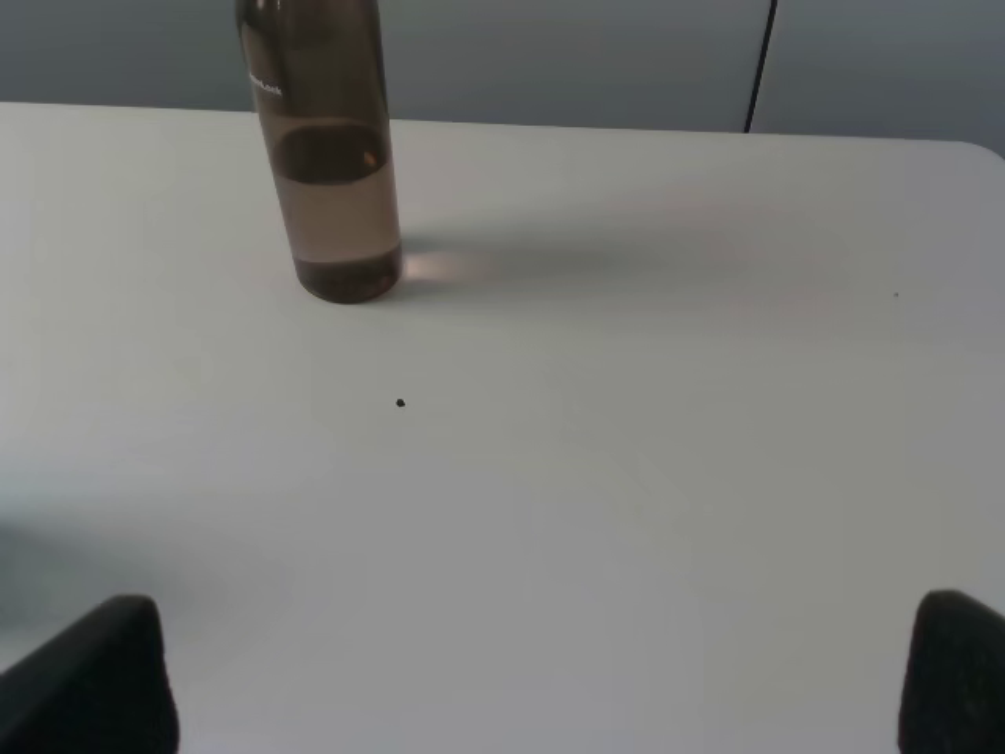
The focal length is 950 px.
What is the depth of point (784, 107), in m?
0.79
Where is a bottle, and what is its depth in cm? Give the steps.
Position in the image: (311, 51)
Opposite edges: (270, 154), (390, 142)
Apparent span = sqrt((390 - 270)^2 + (154 - 142)^2) = 121 px
Real span: about 5.8 cm
Distance = focal length * real span / apparent span = 950 * 5.8 / 121 = 45.5 cm
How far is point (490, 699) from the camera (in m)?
0.36
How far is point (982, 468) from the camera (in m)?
0.45
